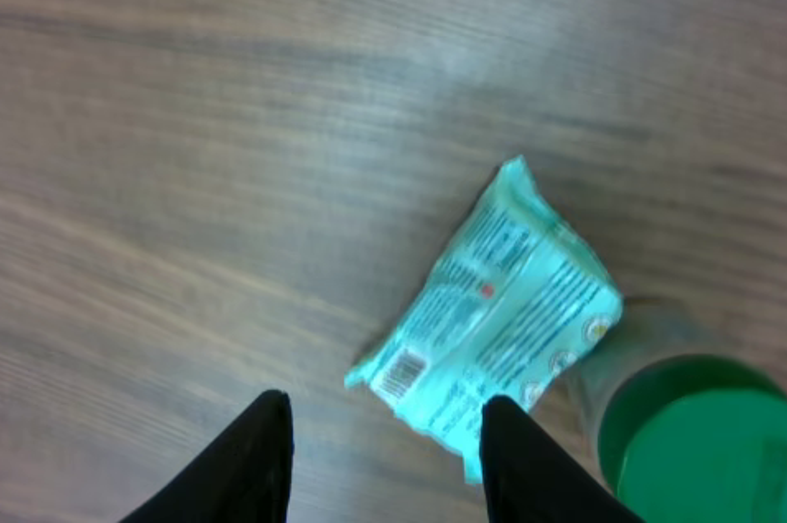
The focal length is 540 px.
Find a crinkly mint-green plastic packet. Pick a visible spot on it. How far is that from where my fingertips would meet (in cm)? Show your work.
Where the fingertips would meet: at (390, 420), depth: about 9.5 cm
Crinkly mint-green plastic packet: at (516, 308), depth: about 21.7 cm
Ahead = object depth - fingertip depth = 21.7 - 9.5 = 12.2 cm
Right of the fingertips: about 5.1 cm
Down from the fingertips: about -0.1 cm
Distance = sqrt(ahead^2 + right^2 + down^2) = sqrt(12.2^2 + 5.1^2 + (-0.1)^2) = 13.2 cm
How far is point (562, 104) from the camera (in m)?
0.228
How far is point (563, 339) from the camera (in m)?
0.211
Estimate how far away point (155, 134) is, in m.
0.254
